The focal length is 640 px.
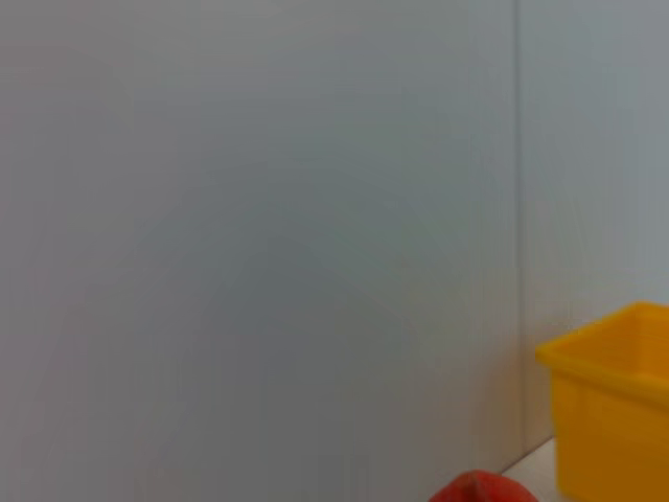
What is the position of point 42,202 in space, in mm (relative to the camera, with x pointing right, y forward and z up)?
(-117, 264, 21)

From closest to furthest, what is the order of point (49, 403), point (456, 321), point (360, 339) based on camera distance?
point (49, 403) → point (360, 339) → point (456, 321)

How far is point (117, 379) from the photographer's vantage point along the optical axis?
29.6 centimetres

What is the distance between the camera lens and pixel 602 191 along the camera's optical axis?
54.2cm

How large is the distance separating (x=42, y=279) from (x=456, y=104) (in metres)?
0.27

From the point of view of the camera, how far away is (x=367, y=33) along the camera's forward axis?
0.36 meters

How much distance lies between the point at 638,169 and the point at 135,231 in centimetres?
46.9

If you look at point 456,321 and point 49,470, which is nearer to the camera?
point 49,470

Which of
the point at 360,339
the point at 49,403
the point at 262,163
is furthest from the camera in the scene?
the point at 360,339

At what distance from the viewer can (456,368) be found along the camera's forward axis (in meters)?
0.45

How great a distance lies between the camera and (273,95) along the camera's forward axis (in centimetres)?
32.7

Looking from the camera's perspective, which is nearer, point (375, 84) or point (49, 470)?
point (49, 470)

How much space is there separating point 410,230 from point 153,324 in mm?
175

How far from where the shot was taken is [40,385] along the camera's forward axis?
274 mm

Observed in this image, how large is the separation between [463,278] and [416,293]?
0.153 ft

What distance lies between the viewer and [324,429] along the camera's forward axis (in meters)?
0.38

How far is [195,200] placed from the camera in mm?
308

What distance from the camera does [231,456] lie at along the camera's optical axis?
34.1cm

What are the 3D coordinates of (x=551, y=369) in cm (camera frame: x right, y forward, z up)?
(15.8, 45.2, -8.2)

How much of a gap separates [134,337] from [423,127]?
0.710 ft

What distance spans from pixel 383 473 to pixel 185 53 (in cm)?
28.3

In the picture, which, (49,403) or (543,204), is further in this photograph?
(543,204)

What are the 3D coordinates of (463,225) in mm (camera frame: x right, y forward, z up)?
(93, 435, 19)
